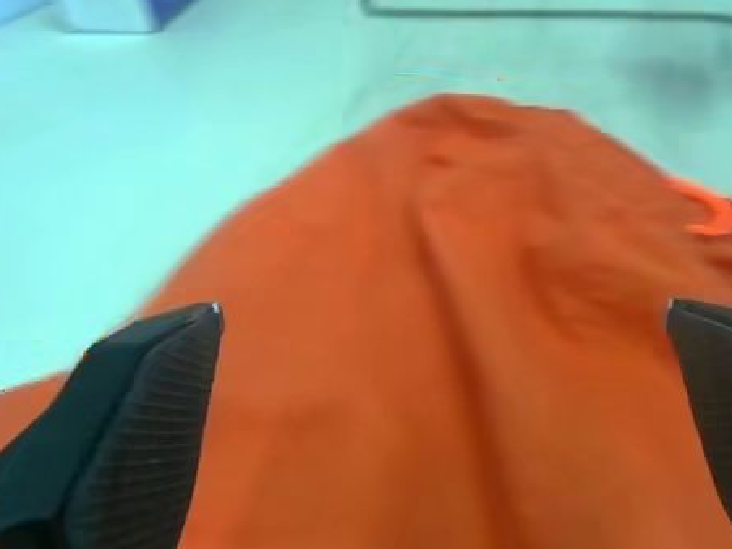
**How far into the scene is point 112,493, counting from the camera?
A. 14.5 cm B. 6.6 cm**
B

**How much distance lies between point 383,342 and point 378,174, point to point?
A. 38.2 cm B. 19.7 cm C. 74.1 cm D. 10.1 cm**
D

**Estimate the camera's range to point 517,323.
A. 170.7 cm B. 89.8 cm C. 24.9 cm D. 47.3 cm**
C

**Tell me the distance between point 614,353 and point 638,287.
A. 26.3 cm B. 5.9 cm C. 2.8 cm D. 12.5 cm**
C

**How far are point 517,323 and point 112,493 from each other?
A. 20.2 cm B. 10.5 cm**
A

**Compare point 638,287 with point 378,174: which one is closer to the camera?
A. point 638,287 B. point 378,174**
A

